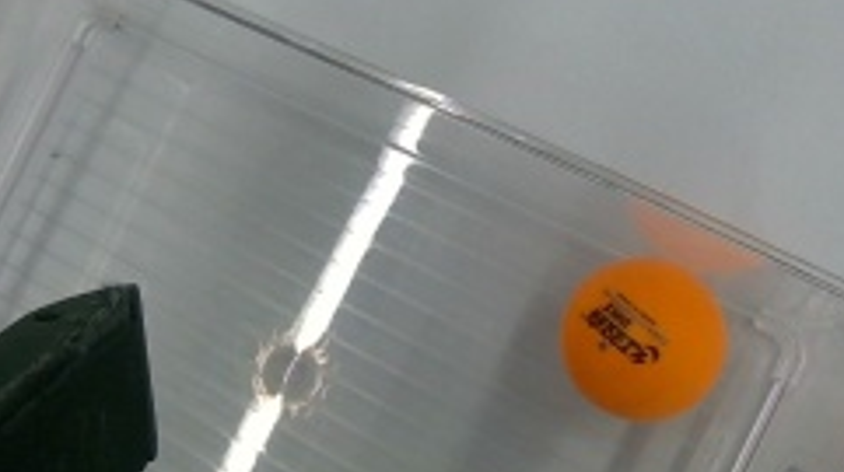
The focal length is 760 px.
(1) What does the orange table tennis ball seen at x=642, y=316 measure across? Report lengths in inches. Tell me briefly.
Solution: I'd say 1.5 in.
